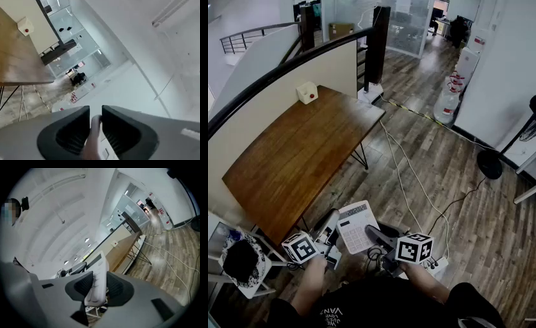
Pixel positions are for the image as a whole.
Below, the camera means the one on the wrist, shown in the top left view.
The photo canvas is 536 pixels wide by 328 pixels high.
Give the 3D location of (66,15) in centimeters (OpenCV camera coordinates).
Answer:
(-167.3, -313.6, 359.2)

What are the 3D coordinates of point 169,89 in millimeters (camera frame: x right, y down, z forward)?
(1787, 307, 2086)

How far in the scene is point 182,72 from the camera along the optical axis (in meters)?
2.132

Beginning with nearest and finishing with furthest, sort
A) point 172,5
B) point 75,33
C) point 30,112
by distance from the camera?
point 30,112 < point 172,5 < point 75,33

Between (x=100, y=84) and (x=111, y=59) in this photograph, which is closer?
(x=100, y=84)

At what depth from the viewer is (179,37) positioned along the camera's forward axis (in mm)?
1772

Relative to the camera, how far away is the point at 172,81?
212.2 cm

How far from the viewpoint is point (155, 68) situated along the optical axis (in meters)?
2.042

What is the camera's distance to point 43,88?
2080 mm

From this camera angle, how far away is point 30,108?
49.51 inches

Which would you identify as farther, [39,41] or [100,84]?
[100,84]

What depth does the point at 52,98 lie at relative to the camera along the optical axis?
2.220 m

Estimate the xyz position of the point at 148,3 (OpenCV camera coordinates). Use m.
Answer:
(1.469, -2.168, 1.899)

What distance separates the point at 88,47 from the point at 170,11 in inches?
128.01

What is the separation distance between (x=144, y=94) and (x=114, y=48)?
254.4 centimetres

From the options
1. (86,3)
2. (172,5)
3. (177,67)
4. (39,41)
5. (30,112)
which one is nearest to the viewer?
(39,41)

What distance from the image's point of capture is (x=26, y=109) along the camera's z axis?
1.130 metres

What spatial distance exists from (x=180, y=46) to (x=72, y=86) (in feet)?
15.855

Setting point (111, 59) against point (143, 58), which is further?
point (111, 59)

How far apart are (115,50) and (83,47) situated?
1.458 m

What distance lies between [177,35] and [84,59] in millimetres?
3512

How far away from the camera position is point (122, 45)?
2.007 meters

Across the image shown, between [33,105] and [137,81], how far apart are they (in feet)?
6.894
